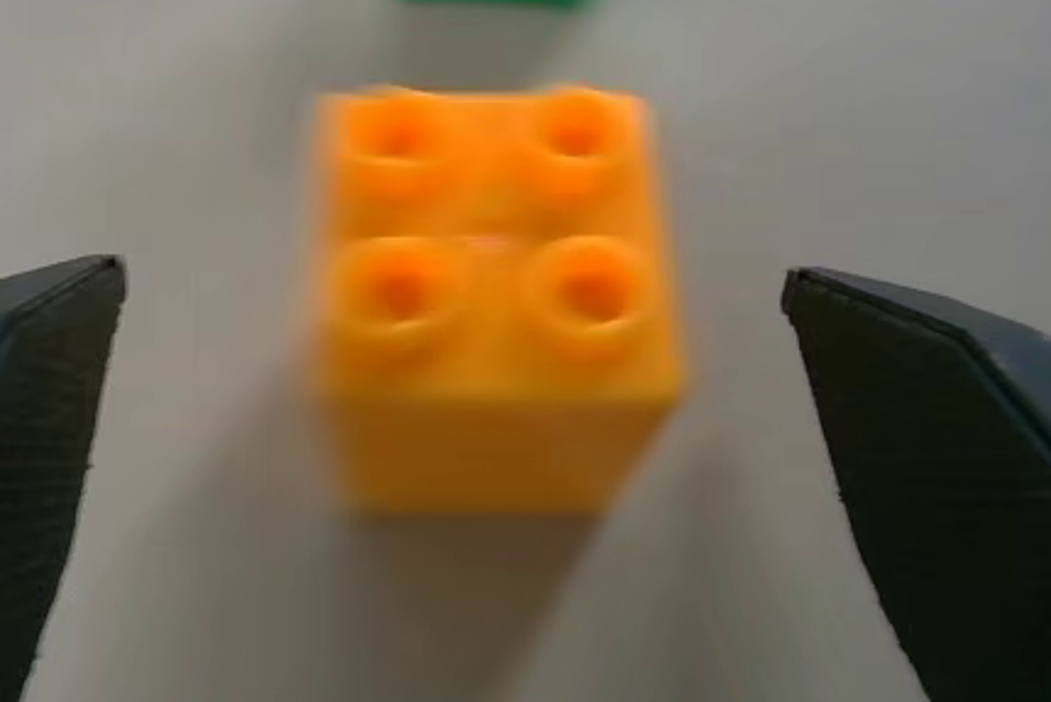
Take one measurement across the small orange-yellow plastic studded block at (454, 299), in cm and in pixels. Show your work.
Physical span ≈ 3.3 cm
Edges: (323, 299), (673, 299)
Span in pixels = 673 - 323 = 350 px
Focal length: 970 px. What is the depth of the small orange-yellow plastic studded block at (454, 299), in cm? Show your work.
Depth = focal length × physical span / span in pixels = 970 × 3.3 / 350 = 9.1 cm
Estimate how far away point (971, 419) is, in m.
0.07
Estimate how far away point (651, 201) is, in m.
0.10
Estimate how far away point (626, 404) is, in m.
0.09
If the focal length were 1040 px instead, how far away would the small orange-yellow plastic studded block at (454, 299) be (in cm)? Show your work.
Depth = focal length × physical span / span in pixels = 1040 × 3.3 / 350 = 9.8 cm
